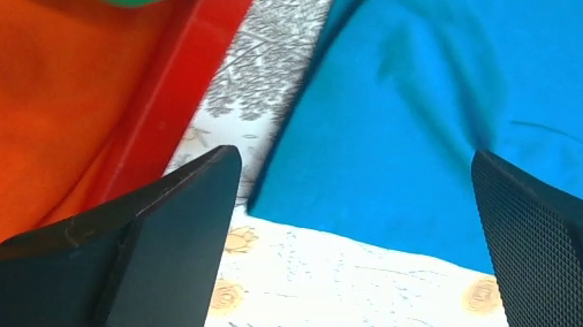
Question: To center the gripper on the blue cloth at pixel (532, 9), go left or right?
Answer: It's right for the blue cloth at pixel (532, 9).

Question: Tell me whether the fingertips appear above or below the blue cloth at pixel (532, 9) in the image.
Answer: The fingertips appear below the blue cloth at pixel (532, 9) in the image.

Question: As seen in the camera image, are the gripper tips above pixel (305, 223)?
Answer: Yes.

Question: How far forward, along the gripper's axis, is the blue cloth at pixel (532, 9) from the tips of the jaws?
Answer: 10.7 centimeters ahead.

